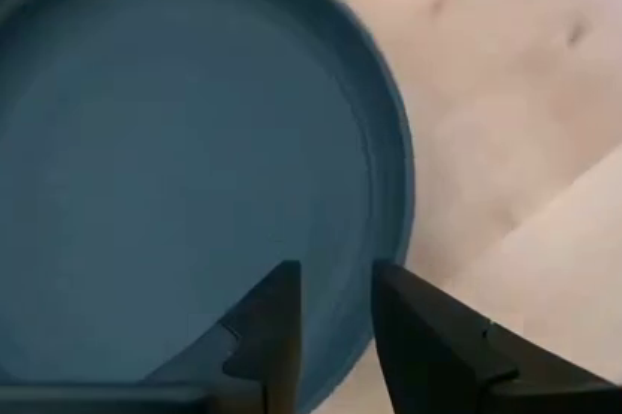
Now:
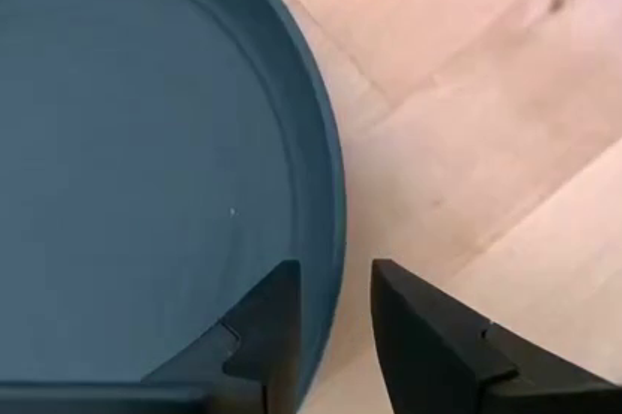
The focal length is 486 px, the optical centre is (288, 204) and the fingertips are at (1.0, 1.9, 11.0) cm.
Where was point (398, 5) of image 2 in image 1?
[450, 40]
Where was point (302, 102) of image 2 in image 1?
[380, 109]
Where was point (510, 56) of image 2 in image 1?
[538, 76]
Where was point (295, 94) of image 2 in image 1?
[374, 105]
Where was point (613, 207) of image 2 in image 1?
[621, 193]
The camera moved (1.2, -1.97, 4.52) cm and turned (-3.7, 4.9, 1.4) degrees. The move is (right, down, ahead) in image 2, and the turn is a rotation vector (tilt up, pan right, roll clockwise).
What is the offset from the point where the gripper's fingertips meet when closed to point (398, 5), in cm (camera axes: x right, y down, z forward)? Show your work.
Same point in image 1: (450, 40)
Lens distortion: small
With the camera's turn undone = (450, 40) rotated by (3.7, -4.9, -1.4) degrees = (404, 5)
Parallax in x = 404 - 398 = 6 px, too small to triangulate
Depth by eye: about 15.4 cm
Right of the camera = (x - centre x) * depth / focal length = (398 - 288) * 15.4 / 486 = 3.5 cm
Down from the camera = (y - centre y) * depth / focal length = (5 - 204) * 15.4 / 486 = -6.3 cm
From the fingertips = (right, down, depth) - fingertips = (3.5, -6.3, 15.4) - (1.0, 1.9, 11.0) = (2.5, -8.2, 4.4) cm
Between the fingers? no
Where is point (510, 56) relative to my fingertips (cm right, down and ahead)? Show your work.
Same point in image 1: (538, 76)
Lens distortion: small
With the camera's turn undone = (538, 76) rotated by (3.7, -4.9, -1.4) degrees = (488, 42)
Parallax in x = 488 - 510 = -22 px
Pixels from centre = 488 - 288 = 200 px
Depth = (focal length * move right - pixels from centre * move ahead) / parallax = (486 * 1.2 - 200 * 4.52) / (-22) = (583.2 - 904) / (-22) = -320.8 / (-22) = 14.6 cm
Right of the camera = (x - centre x) * depth / focal length = (510 - 288) * 14.6 / 486 = 6.7 cm
Down from the camera = (y - centre y) * depth / focal length = (56 - 204) * 14.6 / 486 = -4.4 cm
From the fingertips = (right, down, depth) - fingertips = (6.7, -4.4, 14.6) - (1.0, 1.9, 11.0) = (5.7, -6.3, 3.6) cm
Between the fingers? no
